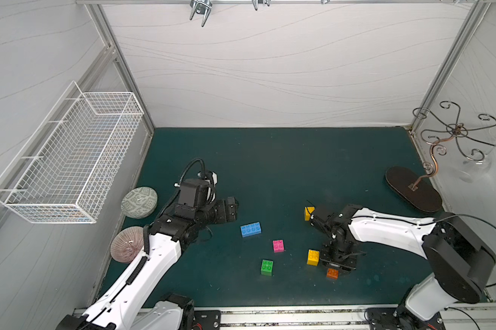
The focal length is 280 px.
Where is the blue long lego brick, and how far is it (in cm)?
(248, 230), 91.6 cm
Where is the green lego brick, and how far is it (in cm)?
(267, 266), 81.8 cm
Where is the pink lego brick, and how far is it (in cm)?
(278, 244), 88.1 cm
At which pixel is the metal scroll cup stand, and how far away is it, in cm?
(440, 137), 81.4 cm
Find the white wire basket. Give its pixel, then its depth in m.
(62, 171), 0.693 m
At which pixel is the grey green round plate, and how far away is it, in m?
(138, 202), 0.977 m
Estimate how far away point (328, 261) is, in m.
0.76
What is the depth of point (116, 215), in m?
0.99
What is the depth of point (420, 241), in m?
0.48
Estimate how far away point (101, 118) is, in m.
0.82
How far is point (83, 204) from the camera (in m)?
0.57
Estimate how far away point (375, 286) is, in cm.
82.9
